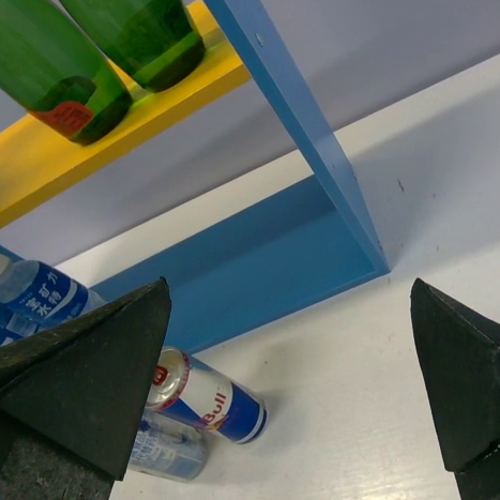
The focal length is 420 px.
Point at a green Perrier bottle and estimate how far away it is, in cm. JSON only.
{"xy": [12, 31], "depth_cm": 25.7}
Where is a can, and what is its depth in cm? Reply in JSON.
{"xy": [191, 393], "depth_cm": 34.2}
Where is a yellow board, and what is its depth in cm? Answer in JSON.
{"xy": [27, 165], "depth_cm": 36.8}
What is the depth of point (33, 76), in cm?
27.3
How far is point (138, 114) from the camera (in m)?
0.310
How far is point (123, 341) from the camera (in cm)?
11.4
